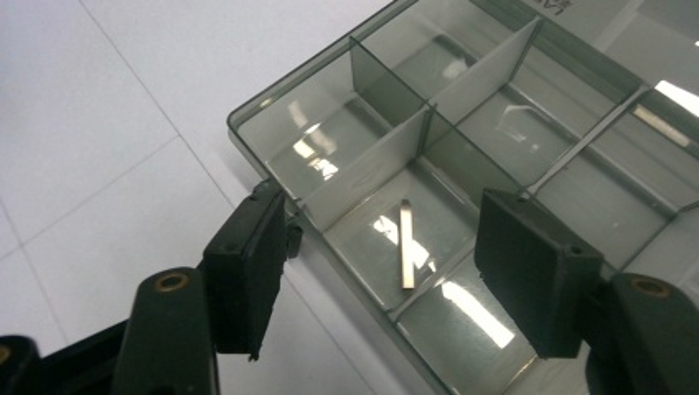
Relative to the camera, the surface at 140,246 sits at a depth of 16.9 centimeters.
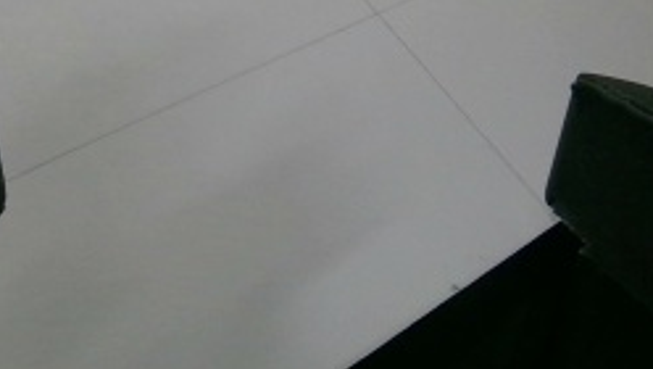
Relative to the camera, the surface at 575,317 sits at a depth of 20.9 centimeters.
